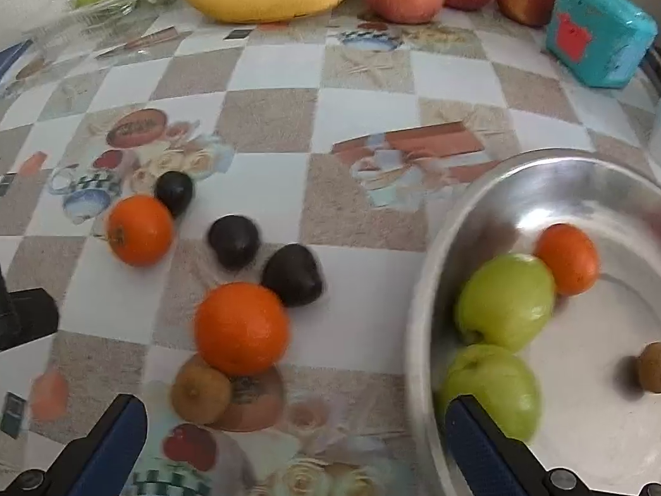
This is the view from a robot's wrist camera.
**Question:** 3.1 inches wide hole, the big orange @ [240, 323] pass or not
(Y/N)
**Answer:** Y.

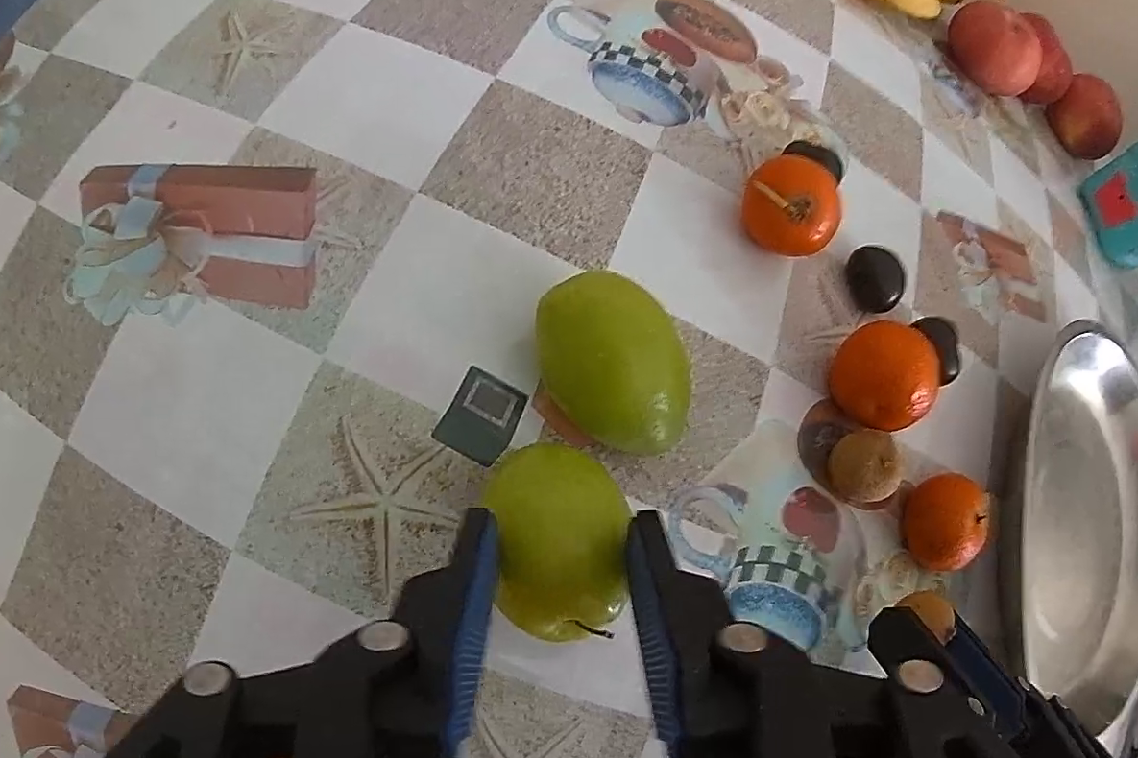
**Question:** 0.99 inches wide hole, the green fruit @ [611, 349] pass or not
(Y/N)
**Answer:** N.

